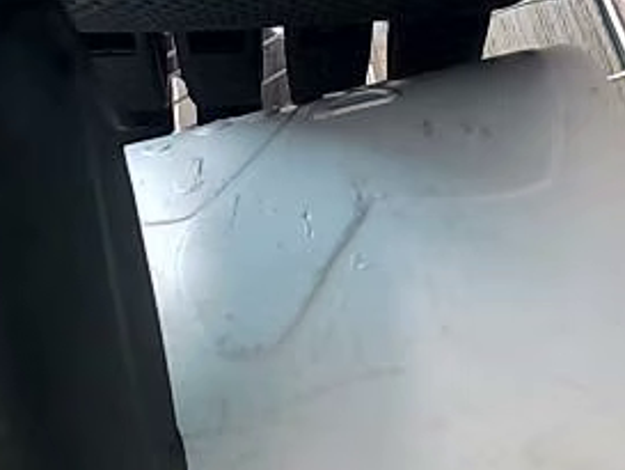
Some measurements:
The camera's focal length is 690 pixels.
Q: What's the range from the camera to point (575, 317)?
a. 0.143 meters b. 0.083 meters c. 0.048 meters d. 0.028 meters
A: b.
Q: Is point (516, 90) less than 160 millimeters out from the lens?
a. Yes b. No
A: a.
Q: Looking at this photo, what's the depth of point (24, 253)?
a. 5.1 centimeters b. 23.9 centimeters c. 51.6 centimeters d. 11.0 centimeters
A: a.
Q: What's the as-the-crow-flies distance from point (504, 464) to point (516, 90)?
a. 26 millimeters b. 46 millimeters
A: b.
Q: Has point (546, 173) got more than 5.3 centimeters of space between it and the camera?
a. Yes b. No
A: a.
